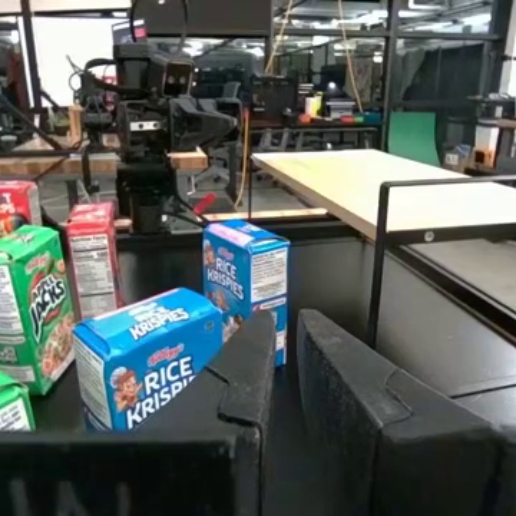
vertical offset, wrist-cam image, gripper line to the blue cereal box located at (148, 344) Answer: 0.069m down
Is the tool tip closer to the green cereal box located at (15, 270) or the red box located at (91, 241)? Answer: the green cereal box
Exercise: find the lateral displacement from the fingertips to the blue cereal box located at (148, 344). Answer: 0.062m left
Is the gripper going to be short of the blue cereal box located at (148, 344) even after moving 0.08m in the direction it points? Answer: yep
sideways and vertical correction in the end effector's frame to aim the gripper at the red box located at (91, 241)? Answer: 0.162m left, 0.089m down
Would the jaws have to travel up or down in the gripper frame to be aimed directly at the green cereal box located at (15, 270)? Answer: down
